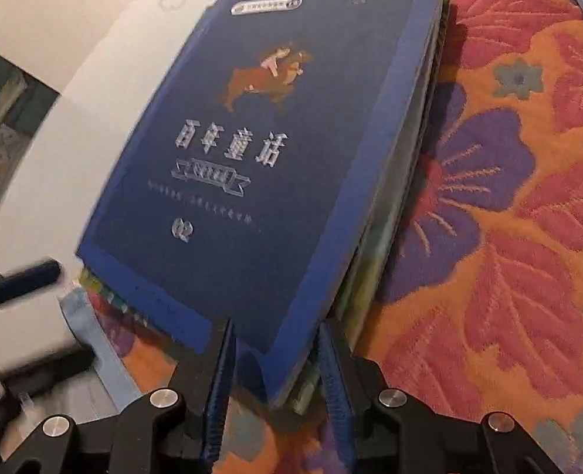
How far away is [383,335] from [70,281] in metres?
0.243

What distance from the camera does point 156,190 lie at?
7.16 inches

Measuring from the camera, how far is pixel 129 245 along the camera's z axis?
179mm

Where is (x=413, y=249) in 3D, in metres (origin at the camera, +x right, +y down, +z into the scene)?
(0.049, 0.005, 0.140)

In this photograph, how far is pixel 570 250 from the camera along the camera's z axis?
11.1 cm

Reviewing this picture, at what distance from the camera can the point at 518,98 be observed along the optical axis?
135 millimetres

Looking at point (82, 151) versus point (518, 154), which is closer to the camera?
point (518, 154)

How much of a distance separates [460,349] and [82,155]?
0.354m

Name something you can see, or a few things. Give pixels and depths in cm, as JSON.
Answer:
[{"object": "orange floral cloth", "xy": [532, 290], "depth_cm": 11.4}, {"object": "dark blue book", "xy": [269, 151], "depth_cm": 15.6}]

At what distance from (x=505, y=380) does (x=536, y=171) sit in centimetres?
8.4

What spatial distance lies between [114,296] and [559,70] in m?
0.264

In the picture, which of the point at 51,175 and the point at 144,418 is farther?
the point at 51,175

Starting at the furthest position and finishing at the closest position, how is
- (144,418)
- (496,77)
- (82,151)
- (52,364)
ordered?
(82,151)
(496,77)
(52,364)
(144,418)

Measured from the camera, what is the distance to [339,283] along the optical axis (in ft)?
0.416

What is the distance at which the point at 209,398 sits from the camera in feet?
0.257

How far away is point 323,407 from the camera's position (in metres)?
0.137

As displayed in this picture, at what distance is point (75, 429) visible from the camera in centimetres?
6.2

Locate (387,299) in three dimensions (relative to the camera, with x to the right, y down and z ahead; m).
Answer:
(0.038, 0.025, 0.139)
